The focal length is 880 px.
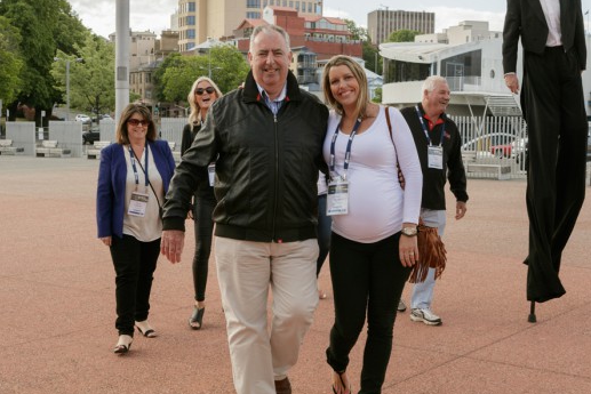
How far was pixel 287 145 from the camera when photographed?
14.5 ft

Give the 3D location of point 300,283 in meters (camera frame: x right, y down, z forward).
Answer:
(0.02, 0.44, 4.52)

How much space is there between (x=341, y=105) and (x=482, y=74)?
71.8 metres

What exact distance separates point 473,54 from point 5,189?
192 feet

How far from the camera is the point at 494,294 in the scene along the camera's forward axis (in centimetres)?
819

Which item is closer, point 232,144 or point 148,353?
point 232,144

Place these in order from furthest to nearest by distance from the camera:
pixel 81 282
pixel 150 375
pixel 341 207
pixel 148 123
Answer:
pixel 81 282 → pixel 148 123 → pixel 150 375 → pixel 341 207

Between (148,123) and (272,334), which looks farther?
(148,123)

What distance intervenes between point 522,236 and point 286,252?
345 inches

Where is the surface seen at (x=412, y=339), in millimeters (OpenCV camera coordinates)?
(846, 1036, 6388)

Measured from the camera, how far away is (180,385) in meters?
5.31

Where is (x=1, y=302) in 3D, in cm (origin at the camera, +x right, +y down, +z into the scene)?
(-255, 91, 776)

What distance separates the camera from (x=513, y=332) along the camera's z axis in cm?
654

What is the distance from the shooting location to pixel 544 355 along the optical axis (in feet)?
19.2

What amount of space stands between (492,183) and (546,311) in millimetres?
18076

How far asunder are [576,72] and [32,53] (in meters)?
73.9

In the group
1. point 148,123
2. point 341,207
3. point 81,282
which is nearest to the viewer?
point 341,207

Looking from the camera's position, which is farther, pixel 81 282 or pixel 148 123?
pixel 81 282

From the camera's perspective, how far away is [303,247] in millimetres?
4526

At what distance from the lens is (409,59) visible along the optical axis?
78058 millimetres

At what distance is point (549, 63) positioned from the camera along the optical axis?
6.41 meters

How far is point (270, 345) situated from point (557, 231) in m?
3.06

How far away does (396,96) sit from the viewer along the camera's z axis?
7825cm
